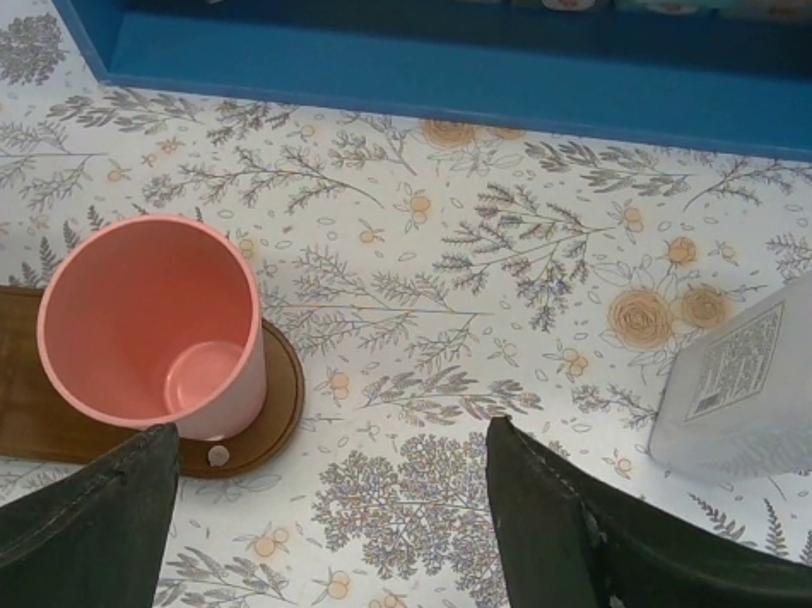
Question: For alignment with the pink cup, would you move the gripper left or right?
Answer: My answer: left.

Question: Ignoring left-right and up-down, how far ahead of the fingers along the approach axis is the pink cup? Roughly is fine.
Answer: Roughly 151 mm.

